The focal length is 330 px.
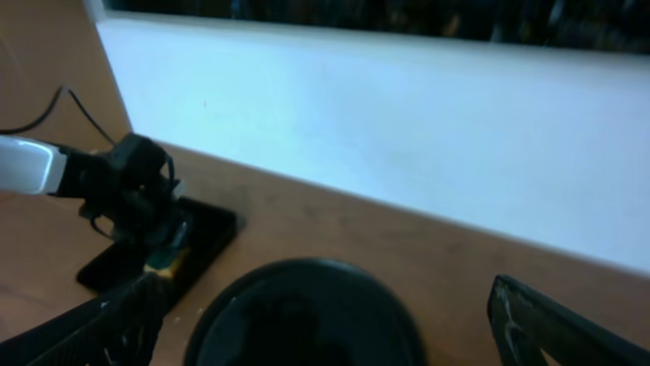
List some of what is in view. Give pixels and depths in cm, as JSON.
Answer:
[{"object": "white wall", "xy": [406, 132], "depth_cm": 69.5}]

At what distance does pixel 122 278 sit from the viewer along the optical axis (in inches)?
25.06

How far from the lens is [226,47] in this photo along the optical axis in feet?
2.50

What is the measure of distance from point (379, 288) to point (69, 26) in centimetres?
100.6

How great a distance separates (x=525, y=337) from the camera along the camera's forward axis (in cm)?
7.9

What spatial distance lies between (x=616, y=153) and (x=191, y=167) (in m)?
0.99

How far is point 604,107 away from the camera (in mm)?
534

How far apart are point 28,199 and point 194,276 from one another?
1.969ft

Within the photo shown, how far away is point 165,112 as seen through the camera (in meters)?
0.98

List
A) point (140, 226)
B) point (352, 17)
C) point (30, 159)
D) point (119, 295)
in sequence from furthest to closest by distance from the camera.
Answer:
point (352, 17), point (140, 226), point (30, 159), point (119, 295)

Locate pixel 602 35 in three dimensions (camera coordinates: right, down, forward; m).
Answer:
(0.432, -0.225, 0.502)

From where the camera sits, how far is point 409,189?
30.24 inches

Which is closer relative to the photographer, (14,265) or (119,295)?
(119,295)

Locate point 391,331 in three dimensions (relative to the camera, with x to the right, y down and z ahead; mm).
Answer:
(114, 246, 538)

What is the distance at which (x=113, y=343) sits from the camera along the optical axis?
0.252 ft

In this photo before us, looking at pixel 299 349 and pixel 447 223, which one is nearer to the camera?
pixel 299 349

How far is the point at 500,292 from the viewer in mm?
90

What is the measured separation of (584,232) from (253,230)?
69.1cm
